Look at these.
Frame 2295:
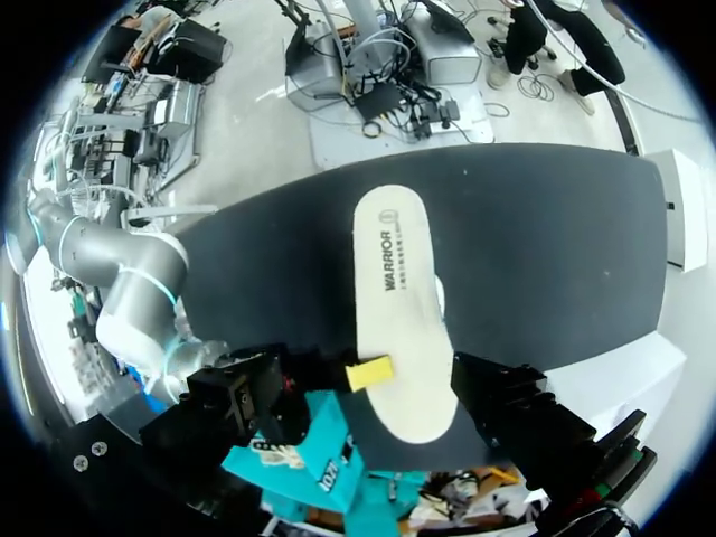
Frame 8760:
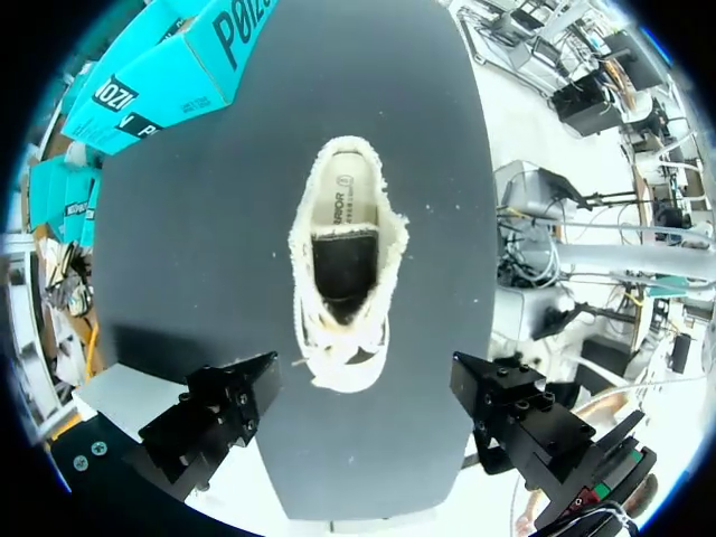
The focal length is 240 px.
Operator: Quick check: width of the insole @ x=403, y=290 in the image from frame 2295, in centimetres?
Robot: 7.1
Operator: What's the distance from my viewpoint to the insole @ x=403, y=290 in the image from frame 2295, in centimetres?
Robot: 19.2
